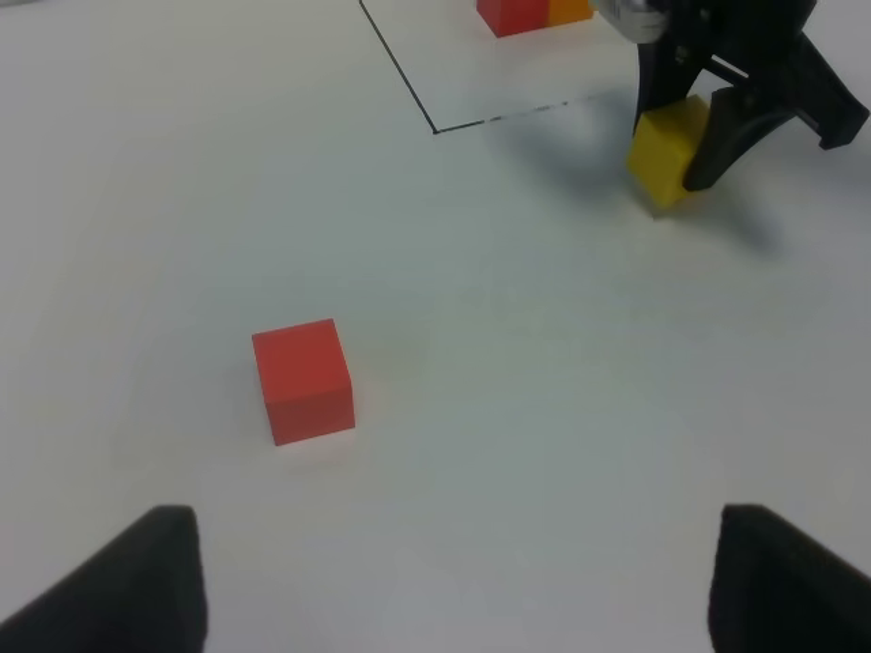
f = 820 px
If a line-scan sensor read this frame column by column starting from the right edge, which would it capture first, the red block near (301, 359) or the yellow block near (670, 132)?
The yellow block
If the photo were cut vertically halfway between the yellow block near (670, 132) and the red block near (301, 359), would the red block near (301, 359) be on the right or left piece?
Left
